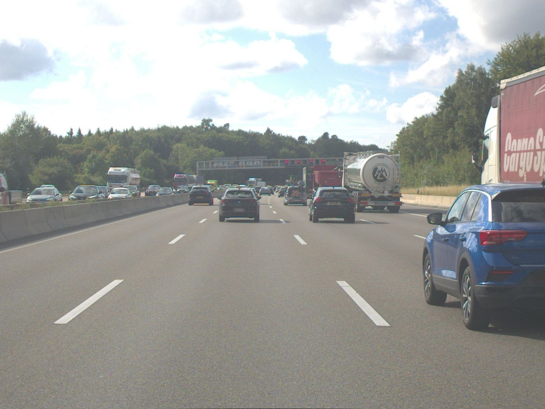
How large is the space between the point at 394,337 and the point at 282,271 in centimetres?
890

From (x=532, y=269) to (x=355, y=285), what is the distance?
741cm

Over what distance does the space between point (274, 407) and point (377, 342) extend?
3.45 meters

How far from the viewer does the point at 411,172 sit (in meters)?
66.8

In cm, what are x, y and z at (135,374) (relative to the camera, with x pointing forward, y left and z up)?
(939, 110, -135)

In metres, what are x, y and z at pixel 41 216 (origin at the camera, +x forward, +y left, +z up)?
(34.92, 6.91, -0.35)

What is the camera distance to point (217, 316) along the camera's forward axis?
44.2 feet

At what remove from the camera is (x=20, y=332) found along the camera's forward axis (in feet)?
39.1

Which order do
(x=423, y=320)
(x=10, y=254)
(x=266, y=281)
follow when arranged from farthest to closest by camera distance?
(x=10, y=254) > (x=266, y=281) > (x=423, y=320)

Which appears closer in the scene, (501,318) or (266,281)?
(501,318)

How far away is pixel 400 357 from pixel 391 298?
5.39 metres

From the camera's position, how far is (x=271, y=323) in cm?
1284

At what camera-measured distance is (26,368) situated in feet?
31.4

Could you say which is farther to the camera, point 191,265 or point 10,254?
point 10,254

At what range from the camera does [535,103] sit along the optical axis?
26.2 m

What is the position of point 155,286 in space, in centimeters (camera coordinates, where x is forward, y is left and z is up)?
(1732, 174, -121)

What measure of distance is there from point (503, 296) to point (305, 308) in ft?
13.4

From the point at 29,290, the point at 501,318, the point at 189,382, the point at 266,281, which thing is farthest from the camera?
the point at 266,281

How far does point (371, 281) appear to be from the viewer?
60.4 feet

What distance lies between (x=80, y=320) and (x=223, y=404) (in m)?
5.25

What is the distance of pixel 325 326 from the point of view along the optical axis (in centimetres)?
1249

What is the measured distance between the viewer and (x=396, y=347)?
1101 centimetres

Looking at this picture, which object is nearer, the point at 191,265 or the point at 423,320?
the point at 423,320
